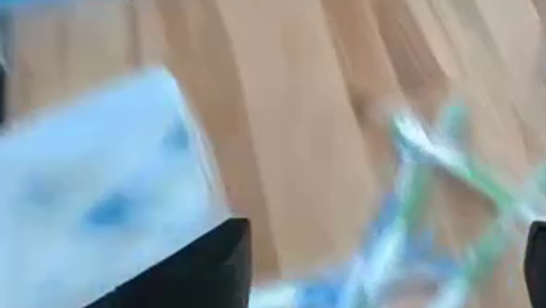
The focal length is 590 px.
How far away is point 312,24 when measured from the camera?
535mm

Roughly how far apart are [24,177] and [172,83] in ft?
0.513

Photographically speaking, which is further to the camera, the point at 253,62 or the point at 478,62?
the point at 253,62

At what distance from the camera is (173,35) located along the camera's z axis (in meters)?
0.576

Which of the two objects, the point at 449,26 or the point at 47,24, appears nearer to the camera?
the point at 449,26

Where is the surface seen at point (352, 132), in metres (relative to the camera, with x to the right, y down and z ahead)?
(0.066, -0.018, 0.476)

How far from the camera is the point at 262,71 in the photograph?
1.734ft

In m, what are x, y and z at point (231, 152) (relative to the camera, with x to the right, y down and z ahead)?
(-0.034, -0.002, 0.501)

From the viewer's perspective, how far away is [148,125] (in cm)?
48.5

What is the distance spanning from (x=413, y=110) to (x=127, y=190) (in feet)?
0.810

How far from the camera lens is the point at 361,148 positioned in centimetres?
46.8

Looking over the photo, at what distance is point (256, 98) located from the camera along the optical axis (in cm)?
51.8

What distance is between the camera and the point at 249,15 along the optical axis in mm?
561

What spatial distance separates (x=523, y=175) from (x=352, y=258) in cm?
14.2

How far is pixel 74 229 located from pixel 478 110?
0.344 m

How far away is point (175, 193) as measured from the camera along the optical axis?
49.2 cm

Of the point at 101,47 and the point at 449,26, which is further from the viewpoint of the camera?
the point at 101,47

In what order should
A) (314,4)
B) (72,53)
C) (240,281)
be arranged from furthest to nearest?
1. (72,53)
2. (314,4)
3. (240,281)

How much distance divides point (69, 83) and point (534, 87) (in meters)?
0.425

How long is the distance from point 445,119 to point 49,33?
412 millimetres

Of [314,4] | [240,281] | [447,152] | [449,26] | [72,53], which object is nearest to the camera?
[240,281]

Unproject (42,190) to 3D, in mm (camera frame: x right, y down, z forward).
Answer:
(-195, 30, 523)

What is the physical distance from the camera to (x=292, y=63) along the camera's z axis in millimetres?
522
